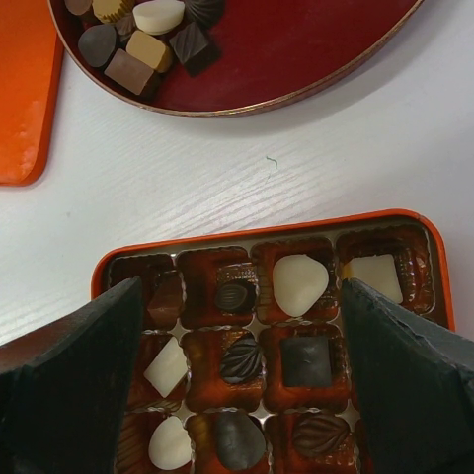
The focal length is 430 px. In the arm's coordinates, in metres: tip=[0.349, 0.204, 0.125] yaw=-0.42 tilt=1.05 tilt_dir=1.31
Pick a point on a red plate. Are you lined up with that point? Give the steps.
Red plate: at (294, 43)
Spot straight below the gripper: (288, 291)
Error right in the picture ≈ 0.003 m
Error up in the picture ≈ 0.160 m
Picture right, in the arm's axes = (cos(yaw), sin(yaw)) = (cos(-0.42), sin(-0.42)) = (0.913, -0.408)
Picture up, in the arm's axes = (-sin(yaw), cos(yaw)) = (0.408, 0.913)
Move = error right × picture right + error up × picture up = 0.003 × (0.913, -0.408) + 0.160 × (0.408, 0.913) = (0.068, 0.145) m
Goal = tip + move = (0.349, 0.204) + (0.068, 0.145) = (0.417, 0.349) m
Distance to move = √(0.068² + 0.145²) = 0.160 m
Lined up (within 0.02 m)? 0.160 ≥ 0.02, so no
